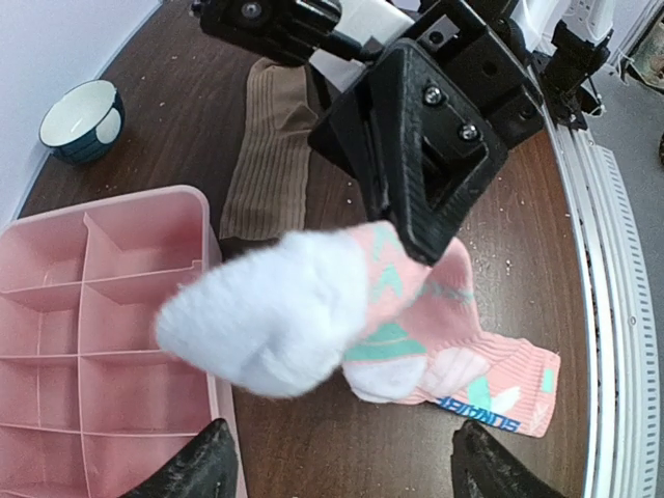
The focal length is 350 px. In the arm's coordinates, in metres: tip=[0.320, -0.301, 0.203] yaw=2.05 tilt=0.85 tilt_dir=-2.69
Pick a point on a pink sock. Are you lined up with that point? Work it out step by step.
Pink sock: at (397, 370)
Where the gripper would land if it went straight down: (335, 418)
Error right in the image ~ 0.039 m
Error up in the image ~ 0.033 m
Image right, in the arm's axes = (cos(yaw), sin(yaw)) = (cos(2.05), sin(2.05)) = (-0.461, 0.887)
Image up, in the arm's axes = (-sin(yaw), cos(yaw)) = (-0.887, -0.461)
Move = error right * image right + error up * image up = 0.039 * (-0.461, 0.887) + 0.033 * (-0.887, -0.461) = (-0.047, 0.019) m
Goal = tip + move = (0.320, -0.301) + (-0.047, 0.019) = (0.273, -0.282) m
Length of the move = sqrt((-0.047)**2 + 0.019**2) = 0.051 m
Lined up (within 0.02 m)? 0.051 >= 0.02, so no
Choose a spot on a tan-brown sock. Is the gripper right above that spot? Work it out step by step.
Tan-brown sock: at (266, 202)
Where the gripper would land if it went straight down: (335, 418)
Error right in the image ~ -0.072 m
Error up in the image ~ 0.200 m
Image right, in the arm's axes = (cos(yaw), sin(yaw)) = (cos(2.05), sin(2.05)) = (-0.461, 0.887)
Image up, in the arm's axes = (-sin(yaw), cos(yaw)) = (-0.887, -0.461)
Move = error right * image right + error up * image up = -0.072 * (-0.461, 0.887) + 0.200 * (-0.887, -0.461) = (-0.144, -0.156) m
Goal = tip + move = (0.320, -0.301) + (-0.144, -0.156) = (0.176, -0.457) m
Length of the move = sqrt((-0.144)**2 + (-0.156)**2) = 0.212 m
Lined up (within 0.02 m)? 0.212 >= 0.02, so no
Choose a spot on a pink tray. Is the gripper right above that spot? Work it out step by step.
Pink tray: at (100, 407)
Where the gripper would land if it went straight down: (335, 418)
Error right in the image ~ -0.190 m
Error up in the image ~ -0.010 m, ignoring height (the point only appears above the landing spot because of the viewpoint)
Image right, in the arm's axes = (cos(yaw), sin(yaw)) = (cos(2.05), sin(2.05)) = (-0.461, 0.887)
Image up, in the arm's axes = (-sin(yaw), cos(yaw)) = (-0.887, -0.461)
Move = error right * image right + error up * image up = -0.190 * (-0.461, 0.887) + (-0.010) * (-0.887, -0.461) = (0.096, -0.164) m
Goal = tip + move = (0.320, -0.301) + (0.096, -0.164) = (0.416, -0.465) m
Length of the move = sqrt(0.096**2 + (-0.164)**2) = 0.190 m
Lined up (within 0.02 m)? 0.190 >= 0.02, so no
